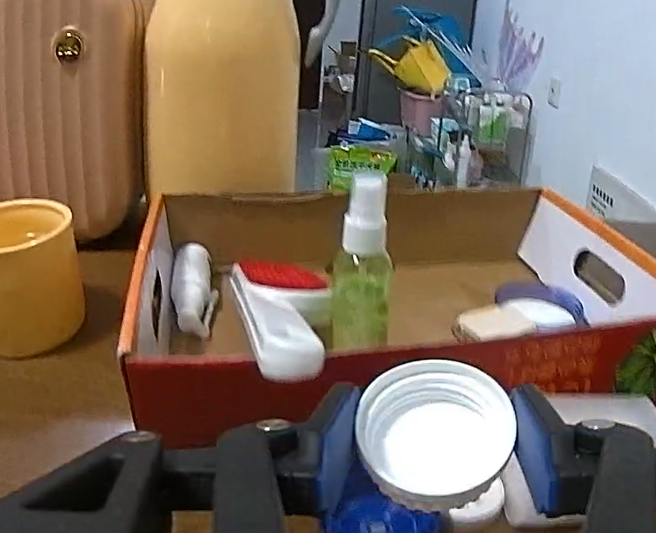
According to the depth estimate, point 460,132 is 7.0ft from the camera.
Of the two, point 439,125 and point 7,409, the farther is point 439,125.
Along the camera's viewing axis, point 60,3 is 1.4ft out.
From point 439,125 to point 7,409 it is 7.4ft.
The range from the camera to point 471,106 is 6.6ft.
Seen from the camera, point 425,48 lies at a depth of 8.4ft.
